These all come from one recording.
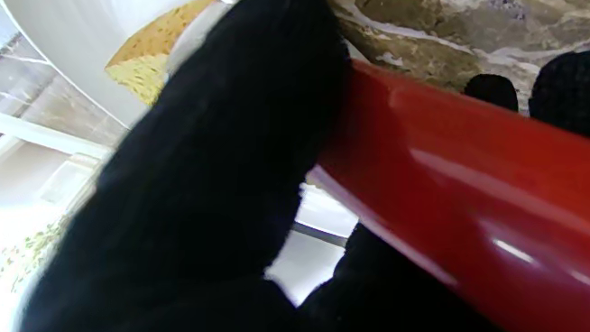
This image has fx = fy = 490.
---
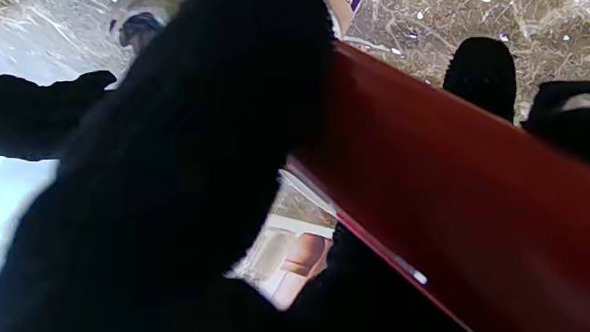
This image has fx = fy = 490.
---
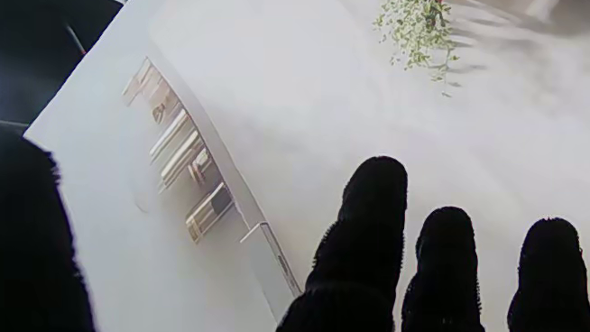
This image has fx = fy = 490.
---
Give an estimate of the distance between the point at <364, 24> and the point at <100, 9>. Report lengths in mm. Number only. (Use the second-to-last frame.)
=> 274
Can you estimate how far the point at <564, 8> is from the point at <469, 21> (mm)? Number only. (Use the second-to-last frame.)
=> 53
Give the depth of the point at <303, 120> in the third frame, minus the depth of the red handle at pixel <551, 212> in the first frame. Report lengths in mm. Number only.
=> 801
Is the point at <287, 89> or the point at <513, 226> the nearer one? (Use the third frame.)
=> point at <513, 226>
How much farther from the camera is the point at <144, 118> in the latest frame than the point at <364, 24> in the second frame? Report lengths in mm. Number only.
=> 836
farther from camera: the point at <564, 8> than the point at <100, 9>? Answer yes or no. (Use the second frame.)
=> no
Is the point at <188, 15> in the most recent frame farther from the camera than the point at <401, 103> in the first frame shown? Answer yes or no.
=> yes
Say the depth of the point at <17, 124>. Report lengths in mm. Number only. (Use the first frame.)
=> 840
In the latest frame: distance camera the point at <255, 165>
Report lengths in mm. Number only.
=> 920
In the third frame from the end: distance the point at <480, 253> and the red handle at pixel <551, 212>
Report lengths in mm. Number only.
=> 13
